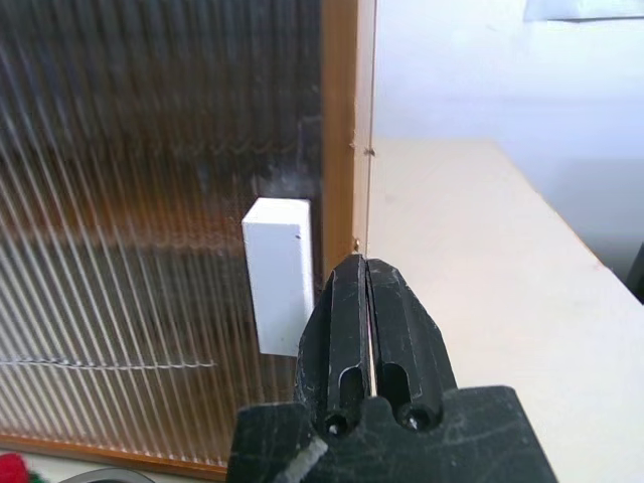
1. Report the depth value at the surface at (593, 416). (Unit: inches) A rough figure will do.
10
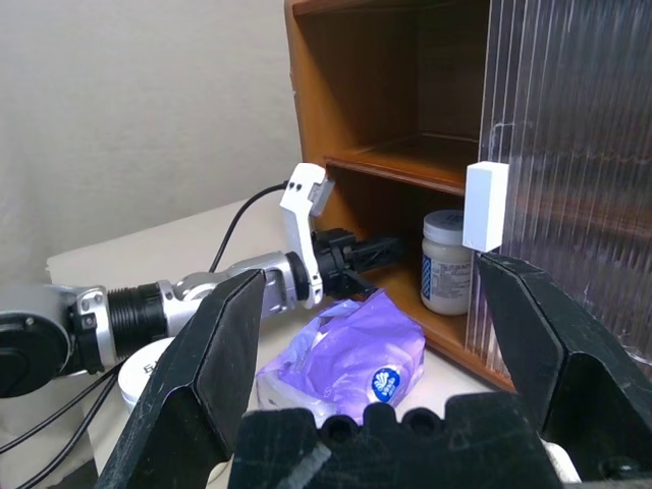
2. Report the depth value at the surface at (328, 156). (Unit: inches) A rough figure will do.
18
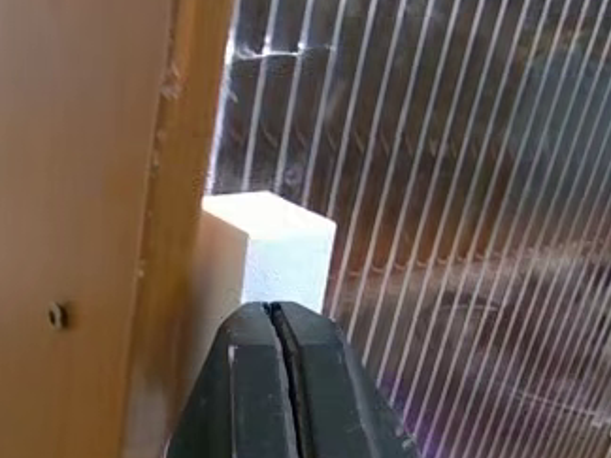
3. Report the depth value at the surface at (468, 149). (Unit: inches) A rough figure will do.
6
